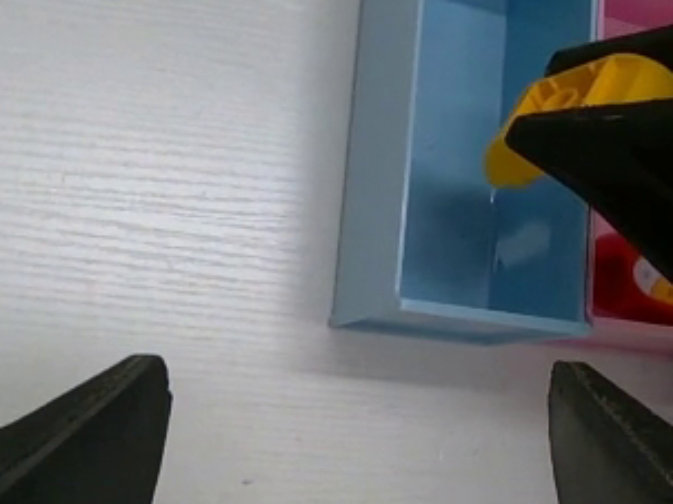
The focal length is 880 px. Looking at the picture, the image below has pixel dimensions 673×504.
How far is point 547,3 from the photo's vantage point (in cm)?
36.8

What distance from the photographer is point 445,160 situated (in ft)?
1.249

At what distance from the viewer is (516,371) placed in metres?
0.378

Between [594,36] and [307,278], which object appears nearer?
[594,36]

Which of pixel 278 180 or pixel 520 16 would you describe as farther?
pixel 520 16

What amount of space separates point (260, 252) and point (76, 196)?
0.073m

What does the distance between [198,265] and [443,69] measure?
0.140 m

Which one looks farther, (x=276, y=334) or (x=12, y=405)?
(x=276, y=334)

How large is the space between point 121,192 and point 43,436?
0.788 feet

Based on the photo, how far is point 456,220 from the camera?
0.378 meters

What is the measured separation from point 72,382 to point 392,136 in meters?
0.146

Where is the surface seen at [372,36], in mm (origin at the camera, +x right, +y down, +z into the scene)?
(15, -89, 363)

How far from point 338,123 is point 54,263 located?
12.8cm

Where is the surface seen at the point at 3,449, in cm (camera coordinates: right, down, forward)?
(-3.9, 2.3, 10.2)

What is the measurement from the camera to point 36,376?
0.317m

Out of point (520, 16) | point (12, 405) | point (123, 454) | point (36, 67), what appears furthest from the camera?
point (520, 16)

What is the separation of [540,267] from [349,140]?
0.096 metres

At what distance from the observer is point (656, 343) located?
1.128 ft

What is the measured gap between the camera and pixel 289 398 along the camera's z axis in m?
0.344

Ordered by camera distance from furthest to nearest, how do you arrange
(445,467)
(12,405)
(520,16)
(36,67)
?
(520,16) > (445,467) > (36,67) > (12,405)

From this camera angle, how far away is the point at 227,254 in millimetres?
347

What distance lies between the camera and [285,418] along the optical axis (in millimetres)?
343

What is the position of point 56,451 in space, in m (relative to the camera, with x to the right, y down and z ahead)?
(-0.033, 0.024, 0.104)
